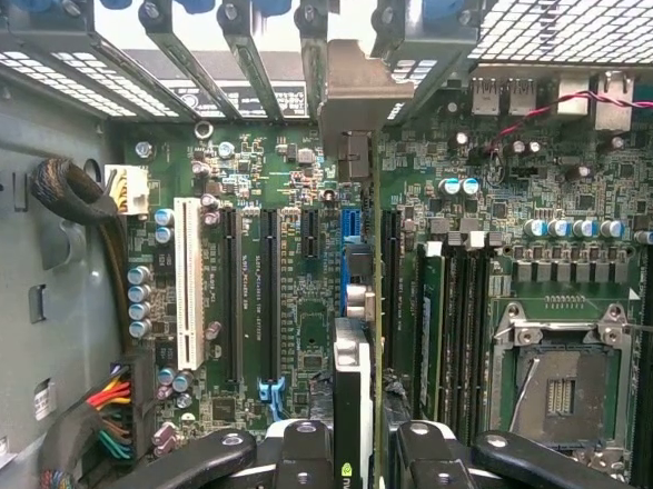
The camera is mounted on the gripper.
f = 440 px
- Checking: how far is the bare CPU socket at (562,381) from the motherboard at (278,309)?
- 158mm
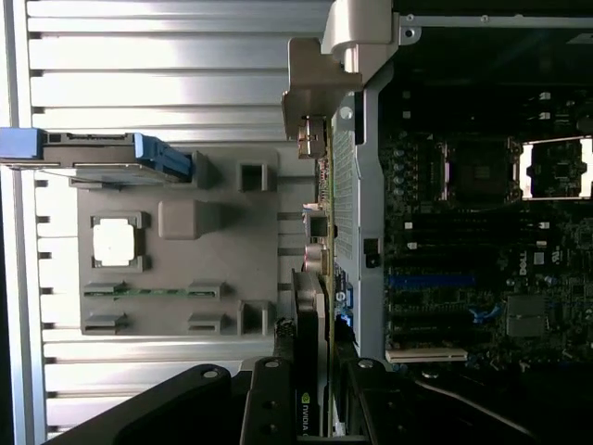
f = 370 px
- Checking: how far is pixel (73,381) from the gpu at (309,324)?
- 404mm
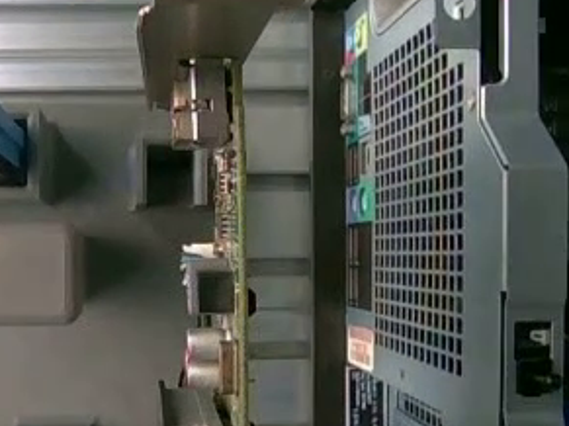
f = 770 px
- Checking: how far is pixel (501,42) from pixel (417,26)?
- 50mm
